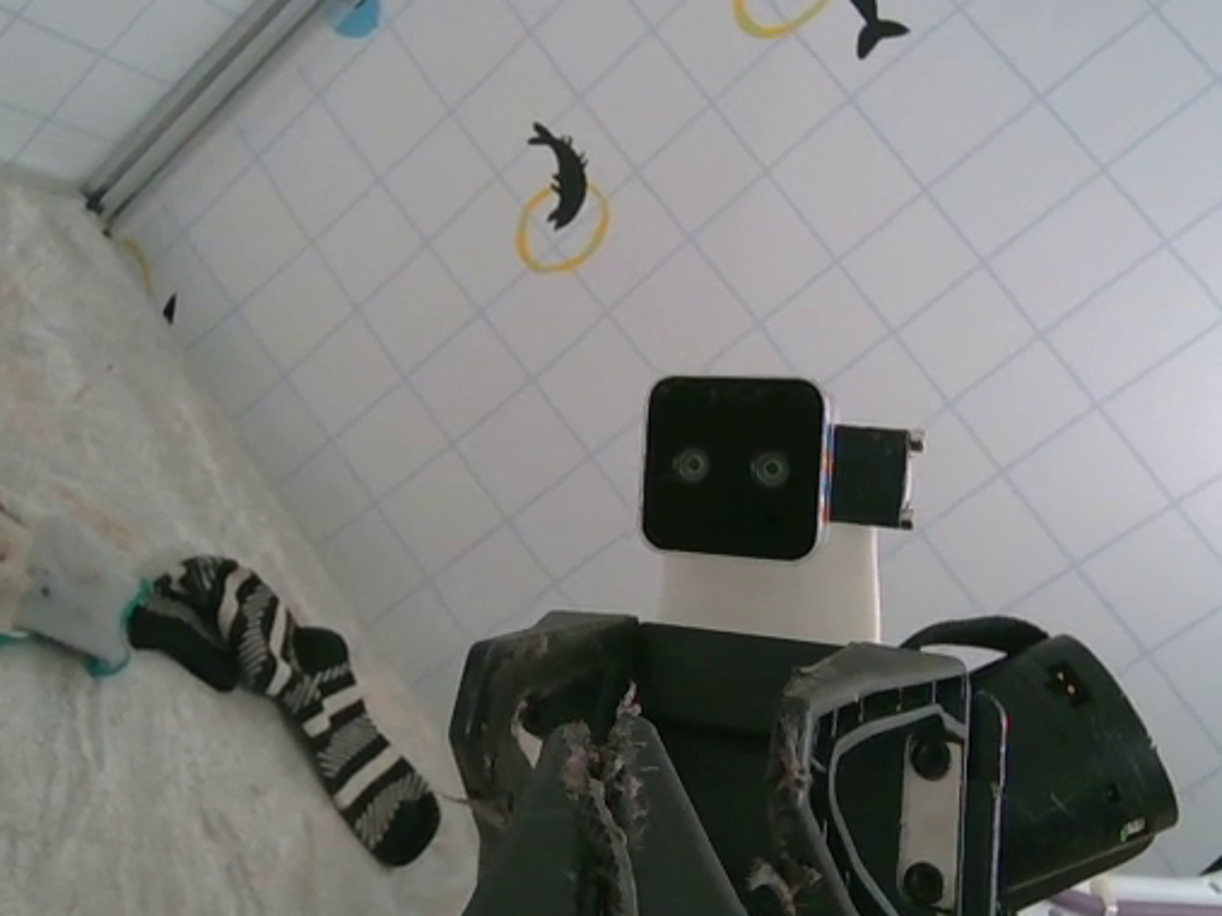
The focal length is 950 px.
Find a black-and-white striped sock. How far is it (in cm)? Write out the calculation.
Location: (290, 661)
Edge pixels: (165, 576), (440, 818)
Apparent size = √((440 − 165)² + (818 − 576)²) = 366 px
Physical size ≈ 23.0 cm
Depth = focal length × physical size ÷ apparent size = 950 × 23.0 ÷ 366 = 59.7 cm
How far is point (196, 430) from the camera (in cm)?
69.9
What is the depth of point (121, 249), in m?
0.843
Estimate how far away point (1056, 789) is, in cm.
23.9
